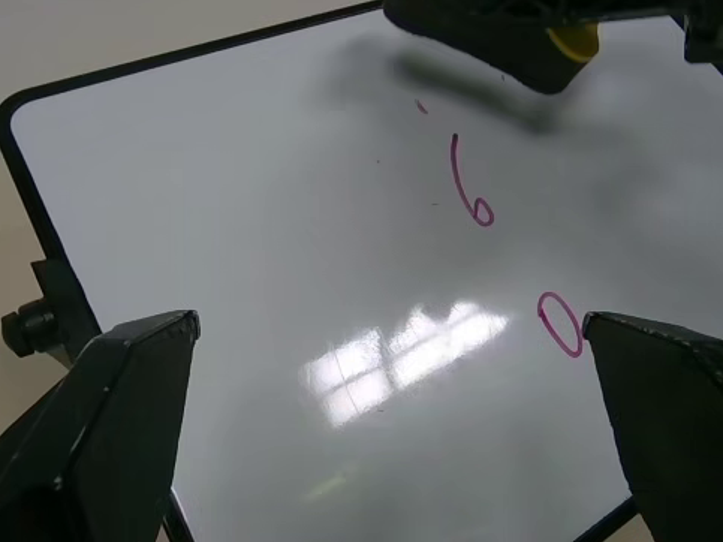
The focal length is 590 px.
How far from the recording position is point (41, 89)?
0.19 metres

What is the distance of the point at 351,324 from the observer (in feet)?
0.61

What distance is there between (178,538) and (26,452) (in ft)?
0.33

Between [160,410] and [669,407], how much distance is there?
2.79 inches

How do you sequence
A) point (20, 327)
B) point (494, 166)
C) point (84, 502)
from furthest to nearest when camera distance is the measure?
1. point (494, 166)
2. point (20, 327)
3. point (84, 502)

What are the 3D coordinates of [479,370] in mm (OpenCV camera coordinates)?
(38, 32, 188)

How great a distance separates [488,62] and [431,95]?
45mm

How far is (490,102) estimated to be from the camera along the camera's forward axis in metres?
0.24

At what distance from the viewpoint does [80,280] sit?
0.545 ft

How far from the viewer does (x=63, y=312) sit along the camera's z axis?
0.15m

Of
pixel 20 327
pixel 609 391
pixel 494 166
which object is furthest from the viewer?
pixel 494 166

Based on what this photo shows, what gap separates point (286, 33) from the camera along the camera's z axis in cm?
22.9

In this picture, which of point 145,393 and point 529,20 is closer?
point 145,393

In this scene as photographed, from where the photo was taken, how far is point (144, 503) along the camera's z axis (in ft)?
0.25

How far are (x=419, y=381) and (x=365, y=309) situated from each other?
29 millimetres

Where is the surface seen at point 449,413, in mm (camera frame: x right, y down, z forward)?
(27, 44, 179)

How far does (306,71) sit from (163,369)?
168mm

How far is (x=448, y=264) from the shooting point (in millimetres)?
205

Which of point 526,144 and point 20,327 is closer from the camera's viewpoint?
point 20,327

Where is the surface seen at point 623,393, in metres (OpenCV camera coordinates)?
(0.042, 0.020, 0.094)

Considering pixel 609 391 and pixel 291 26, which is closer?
pixel 609 391

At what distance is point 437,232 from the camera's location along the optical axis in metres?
0.21

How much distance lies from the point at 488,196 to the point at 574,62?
56 millimetres
